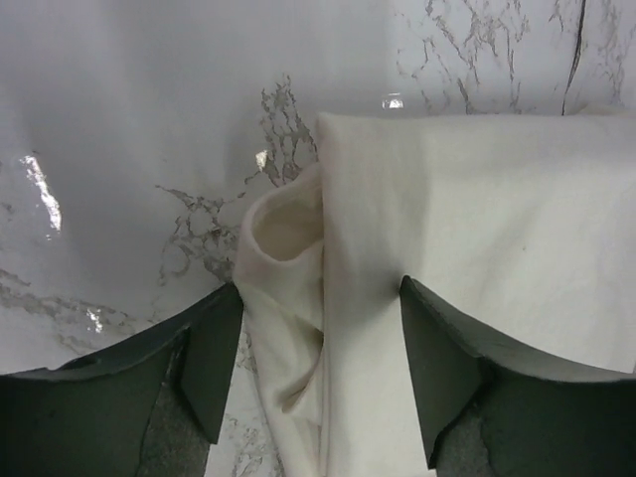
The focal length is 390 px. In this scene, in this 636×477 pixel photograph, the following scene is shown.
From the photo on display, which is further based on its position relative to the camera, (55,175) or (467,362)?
(55,175)

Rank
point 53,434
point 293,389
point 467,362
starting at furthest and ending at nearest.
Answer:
1. point 293,389
2. point 467,362
3. point 53,434

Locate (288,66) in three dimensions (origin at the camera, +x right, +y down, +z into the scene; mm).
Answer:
(-12, -58, 130)

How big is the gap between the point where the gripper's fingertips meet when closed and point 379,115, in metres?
0.07

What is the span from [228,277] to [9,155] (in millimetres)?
76

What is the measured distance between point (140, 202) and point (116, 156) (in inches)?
0.62

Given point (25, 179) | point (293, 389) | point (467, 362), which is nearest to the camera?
point (467, 362)

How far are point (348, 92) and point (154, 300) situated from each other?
4.06 inches

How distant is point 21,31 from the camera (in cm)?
9.9

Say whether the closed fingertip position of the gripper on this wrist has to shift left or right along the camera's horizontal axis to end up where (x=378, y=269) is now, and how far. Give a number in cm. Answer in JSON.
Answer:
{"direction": "right", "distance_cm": 2.1}

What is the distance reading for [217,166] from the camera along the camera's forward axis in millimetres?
132

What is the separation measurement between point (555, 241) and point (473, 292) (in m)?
0.05

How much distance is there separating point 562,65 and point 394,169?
0.12m

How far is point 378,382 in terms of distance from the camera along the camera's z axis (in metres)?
0.16

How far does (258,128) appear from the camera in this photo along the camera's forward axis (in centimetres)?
13.4

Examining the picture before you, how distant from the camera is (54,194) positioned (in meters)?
0.11

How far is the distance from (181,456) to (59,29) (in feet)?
0.37

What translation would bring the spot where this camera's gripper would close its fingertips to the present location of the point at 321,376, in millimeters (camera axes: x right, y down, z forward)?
(1, 36, 8)

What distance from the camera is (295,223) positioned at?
13.5 centimetres

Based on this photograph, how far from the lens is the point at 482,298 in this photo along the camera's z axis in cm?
17.5

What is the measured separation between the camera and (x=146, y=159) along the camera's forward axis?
0.12 m

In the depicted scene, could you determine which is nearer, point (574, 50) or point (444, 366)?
point (444, 366)

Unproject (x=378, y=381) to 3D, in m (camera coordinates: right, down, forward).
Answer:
(0.023, 0.059, 0.163)

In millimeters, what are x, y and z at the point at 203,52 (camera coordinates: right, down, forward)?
(-37, -57, 118)

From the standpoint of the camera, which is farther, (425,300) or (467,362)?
(425,300)

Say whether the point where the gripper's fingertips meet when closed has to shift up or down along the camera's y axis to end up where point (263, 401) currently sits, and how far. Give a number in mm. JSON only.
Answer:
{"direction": "down", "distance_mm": 54}

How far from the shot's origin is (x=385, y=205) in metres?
0.13
